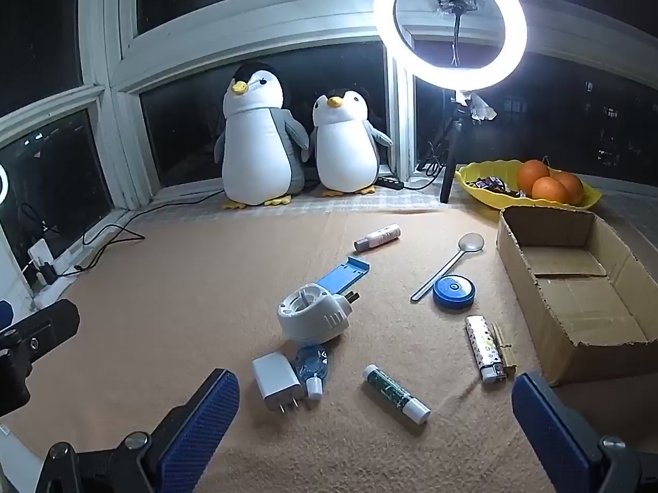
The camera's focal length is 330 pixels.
The blue round lid measures 4.9 centimetres across.
The yellow bowl at <505, 171> lies at a distance from the green glue stick at <409, 406> of about 56.2 centimetres.
Measured from the camera, the closer of the metal spoon and the yellow bowl is the metal spoon.
Taking depth into account, the metal spoon at <470, 242> and the blue round lid at <452, 290> are 11.8 centimetres apart.
Of the blue round lid and the green glue stick, the one with the larger depth is the blue round lid.
